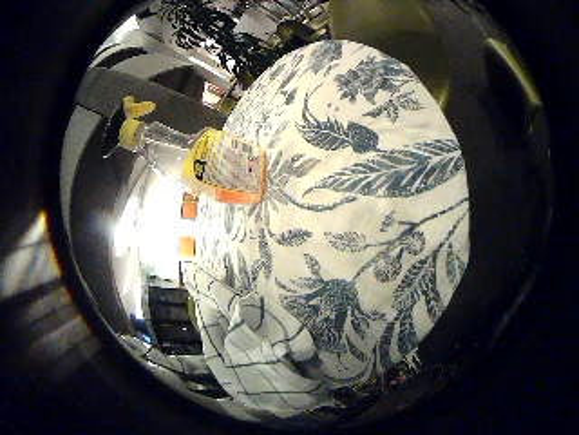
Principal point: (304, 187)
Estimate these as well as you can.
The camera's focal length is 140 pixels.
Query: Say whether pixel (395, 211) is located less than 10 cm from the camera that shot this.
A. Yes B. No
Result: A
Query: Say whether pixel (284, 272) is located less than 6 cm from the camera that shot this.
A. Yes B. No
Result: B
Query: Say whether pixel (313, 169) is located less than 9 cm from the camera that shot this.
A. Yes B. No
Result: B
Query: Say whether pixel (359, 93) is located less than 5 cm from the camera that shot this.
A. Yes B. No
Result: B
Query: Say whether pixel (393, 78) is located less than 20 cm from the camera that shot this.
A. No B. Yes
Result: B
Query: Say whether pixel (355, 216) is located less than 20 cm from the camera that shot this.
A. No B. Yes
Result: B
